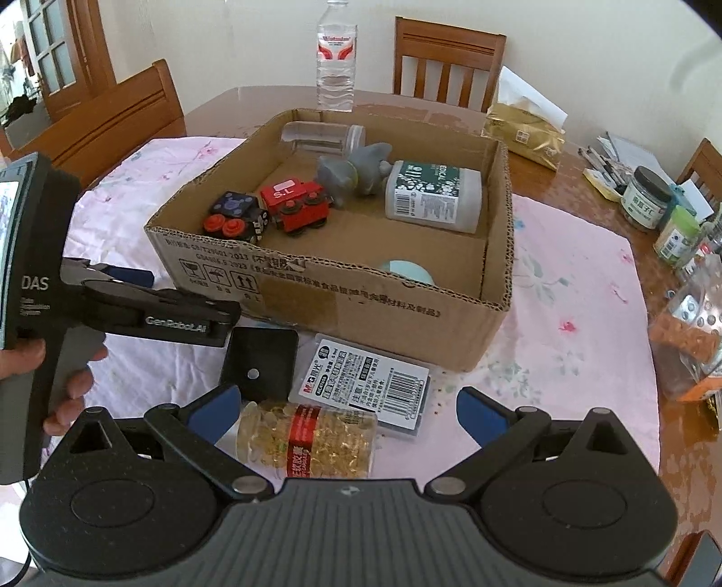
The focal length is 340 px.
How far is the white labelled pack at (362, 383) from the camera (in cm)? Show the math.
Physical span: about 7.9 cm
Endpoints: (308, 368), (423, 400)
Apparent span = sqrt((423 - 308)^2 + (400 - 368)^2) = 119 px
Depth = focal length * physical span / apparent span = 340 * 7.9 / 119 = 22.6 cm
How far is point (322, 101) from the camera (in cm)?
47.8
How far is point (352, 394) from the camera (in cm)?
21.1
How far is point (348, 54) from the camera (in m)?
0.407
